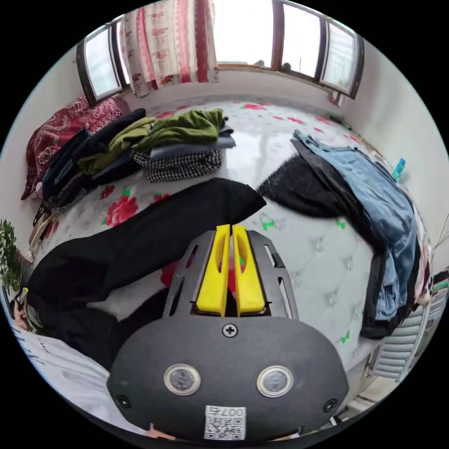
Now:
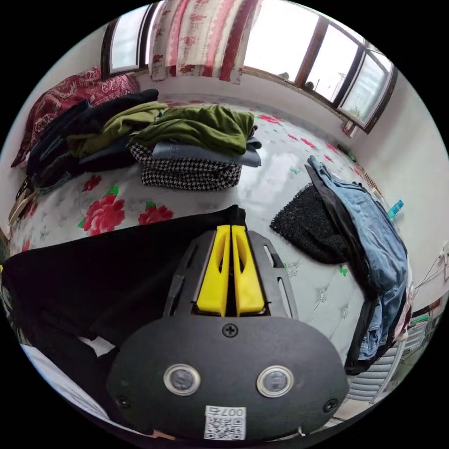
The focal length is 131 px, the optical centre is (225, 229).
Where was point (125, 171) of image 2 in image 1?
[133, 177]
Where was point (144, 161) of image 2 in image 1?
[146, 164]
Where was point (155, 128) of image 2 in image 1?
[149, 139]
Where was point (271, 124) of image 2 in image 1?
[255, 110]
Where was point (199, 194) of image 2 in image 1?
[193, 180]
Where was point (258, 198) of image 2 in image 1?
[243, 173]
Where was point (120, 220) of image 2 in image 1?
[135, 210]
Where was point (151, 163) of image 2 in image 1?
[152, 164]
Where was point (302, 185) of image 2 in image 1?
[287, 156]
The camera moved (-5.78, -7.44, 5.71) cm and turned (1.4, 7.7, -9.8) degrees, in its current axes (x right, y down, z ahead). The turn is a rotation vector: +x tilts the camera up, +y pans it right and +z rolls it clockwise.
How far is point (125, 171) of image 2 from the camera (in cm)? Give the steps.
Same point in image 1: (133, 177)
Lens distortion: too large to triangulate
Estimated depth ≈ 32.2 cm
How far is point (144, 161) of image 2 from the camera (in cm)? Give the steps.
Same point in image 1: (146, 164)
Lens distortion: too large to triangulate
Estimated depth ≈ 23.8 cm
